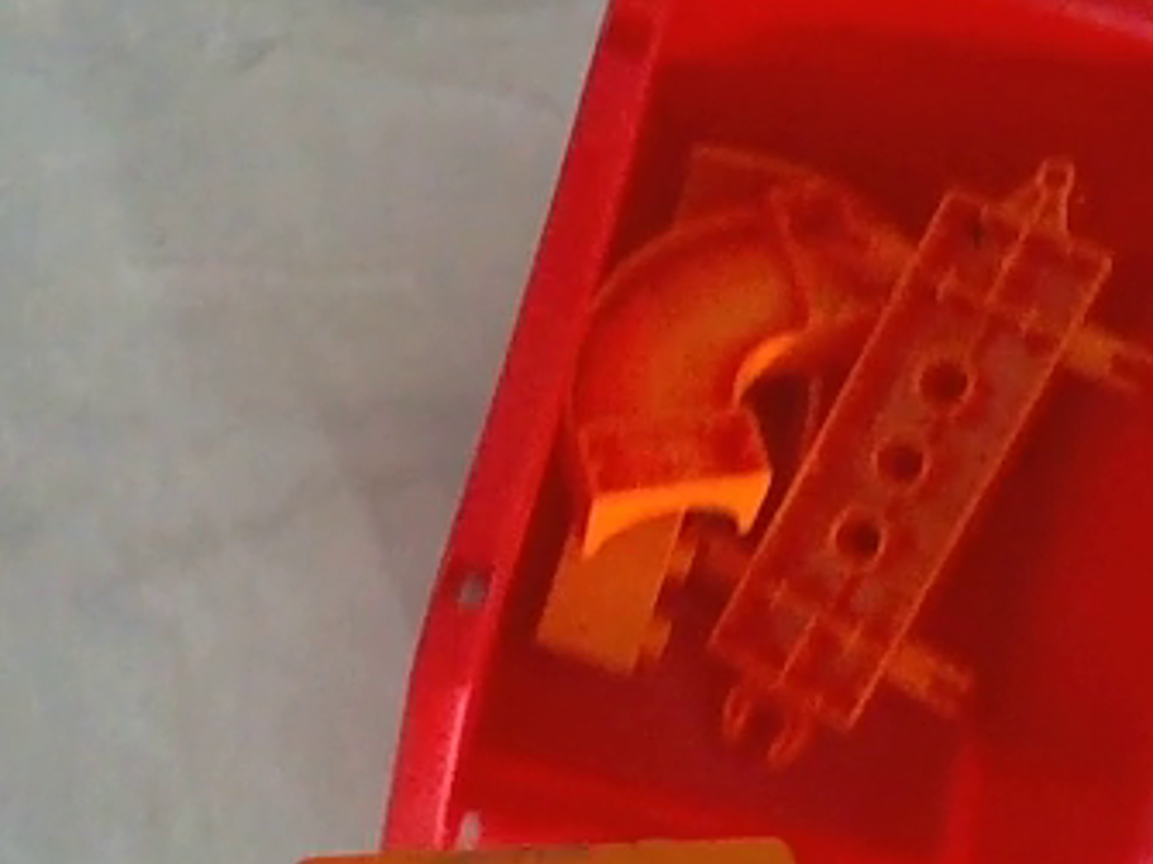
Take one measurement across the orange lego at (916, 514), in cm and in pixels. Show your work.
Actual size ≈ 10.7 cm
Edge pixels: (788, 751), (1069, 234)
Size in the image = √((1069 - 788)² + (751 - 234)²) = 588 px
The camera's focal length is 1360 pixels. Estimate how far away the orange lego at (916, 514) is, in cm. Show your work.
Depth = focal length × actual size / size in the image = 1360 × 10.7 / 588 = 24.7 cm
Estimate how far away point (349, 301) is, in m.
0.286
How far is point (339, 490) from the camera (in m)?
0.282
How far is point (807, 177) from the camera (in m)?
0.270
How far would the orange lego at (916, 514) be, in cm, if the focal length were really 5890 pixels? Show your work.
Depth = focal length × actual size / size in the image = 5890 × 10.7 / 588 = 107.2 cm
